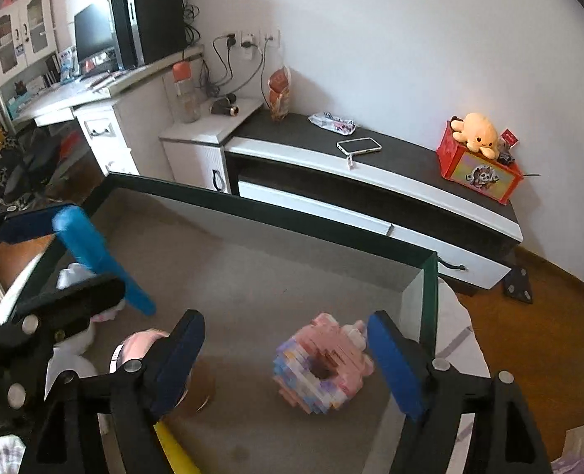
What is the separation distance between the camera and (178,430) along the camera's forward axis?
11.6cm

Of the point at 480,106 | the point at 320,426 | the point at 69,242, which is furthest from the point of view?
the point at 480,106

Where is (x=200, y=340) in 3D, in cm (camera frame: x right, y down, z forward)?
(-4.0, 4.5, 10.1)

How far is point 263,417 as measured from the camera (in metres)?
0.128

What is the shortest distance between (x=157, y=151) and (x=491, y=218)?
1295 mm

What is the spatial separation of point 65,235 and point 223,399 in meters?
0.132

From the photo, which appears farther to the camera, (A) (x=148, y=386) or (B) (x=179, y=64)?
(B) (x=179, y=64)

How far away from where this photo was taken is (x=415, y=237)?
83.3 cm

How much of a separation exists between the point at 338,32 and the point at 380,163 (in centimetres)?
53.0

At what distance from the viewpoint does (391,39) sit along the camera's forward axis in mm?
666

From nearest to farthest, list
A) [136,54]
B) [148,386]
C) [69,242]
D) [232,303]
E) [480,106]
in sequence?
[148,386]
[69,242]
[232,303]
[136,54]
[480,106]

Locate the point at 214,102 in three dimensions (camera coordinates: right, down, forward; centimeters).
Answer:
(-33.4, -59.2, 97.3)

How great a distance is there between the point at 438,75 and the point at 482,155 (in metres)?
0.337

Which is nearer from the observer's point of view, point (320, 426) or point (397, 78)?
point (320, 426)

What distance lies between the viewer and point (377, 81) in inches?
32.12

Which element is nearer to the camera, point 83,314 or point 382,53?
point 83,314

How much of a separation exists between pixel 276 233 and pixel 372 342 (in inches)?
4.03

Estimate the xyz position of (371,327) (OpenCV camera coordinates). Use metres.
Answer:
(0.036, 0.041, 0.106)

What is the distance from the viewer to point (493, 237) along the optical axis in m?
0.792

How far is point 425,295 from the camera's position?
14.0 cm

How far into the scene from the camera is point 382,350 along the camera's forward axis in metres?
0.092

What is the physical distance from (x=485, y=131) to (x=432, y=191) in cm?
30.3

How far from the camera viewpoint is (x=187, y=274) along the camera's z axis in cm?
18.8
